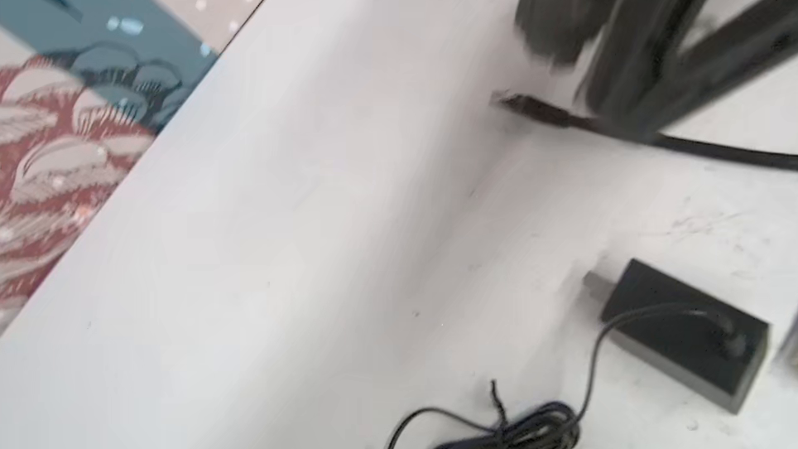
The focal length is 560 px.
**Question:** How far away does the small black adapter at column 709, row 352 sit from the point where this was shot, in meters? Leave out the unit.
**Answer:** 0.184

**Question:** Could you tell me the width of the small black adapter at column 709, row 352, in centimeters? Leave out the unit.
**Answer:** 2.9

